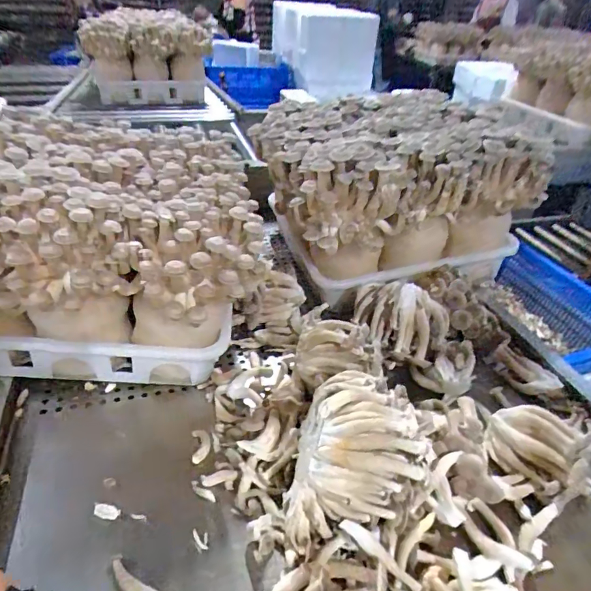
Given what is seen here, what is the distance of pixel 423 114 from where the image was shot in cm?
98.3

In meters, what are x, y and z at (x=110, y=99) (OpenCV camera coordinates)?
(-0.763, -0.808, 1.799)

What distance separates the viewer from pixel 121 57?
1660 mm

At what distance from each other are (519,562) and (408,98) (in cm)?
91.6

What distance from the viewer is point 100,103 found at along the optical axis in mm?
1799

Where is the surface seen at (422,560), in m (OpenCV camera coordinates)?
(0.139, 0.290, 0.477)

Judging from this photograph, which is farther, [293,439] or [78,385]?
[78,385]

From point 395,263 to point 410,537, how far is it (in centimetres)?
50.4

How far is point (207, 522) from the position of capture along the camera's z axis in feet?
1.741

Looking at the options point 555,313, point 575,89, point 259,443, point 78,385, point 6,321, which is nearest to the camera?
point 259,443

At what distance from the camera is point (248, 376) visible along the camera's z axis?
2.306 feet

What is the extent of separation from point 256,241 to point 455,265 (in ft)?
1.612

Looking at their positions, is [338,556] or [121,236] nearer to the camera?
[338,556]

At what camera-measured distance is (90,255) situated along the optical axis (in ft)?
1.756

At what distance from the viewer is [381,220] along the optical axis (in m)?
0.760

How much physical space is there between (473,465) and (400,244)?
425mm

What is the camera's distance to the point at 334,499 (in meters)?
0.449

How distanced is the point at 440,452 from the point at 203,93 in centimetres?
182.8

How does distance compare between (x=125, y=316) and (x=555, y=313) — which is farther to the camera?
(x=555, y=313)

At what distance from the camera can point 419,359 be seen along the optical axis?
0.704 metres

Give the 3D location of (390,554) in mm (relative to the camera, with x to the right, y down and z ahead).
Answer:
(103, 280, 472)

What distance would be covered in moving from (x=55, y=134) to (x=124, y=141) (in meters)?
0.120

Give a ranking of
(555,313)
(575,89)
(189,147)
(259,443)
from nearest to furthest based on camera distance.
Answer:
(259,443)
(189,147)
(555,313)
(575,89)
